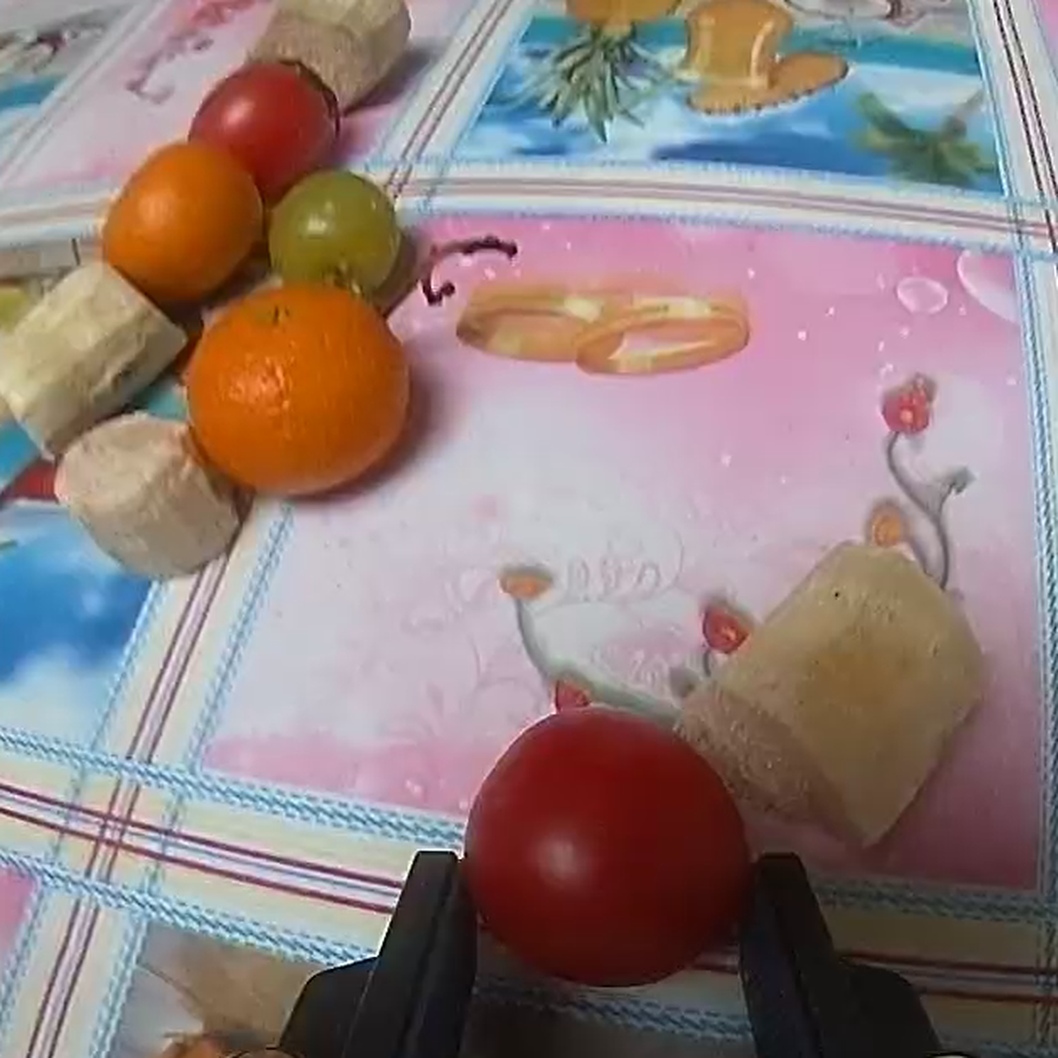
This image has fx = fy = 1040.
A vertical line sweeps across the photo from right to left. Which does it reach last, the red tomato located at [607, 860] or the green tomato located at [336, 221]?

the green tomato

Picture this frame reflected across its vertical center line. On which side of the red tomato located at [607, 860], left or right, does the green tomato located at [336, 221] land?

right

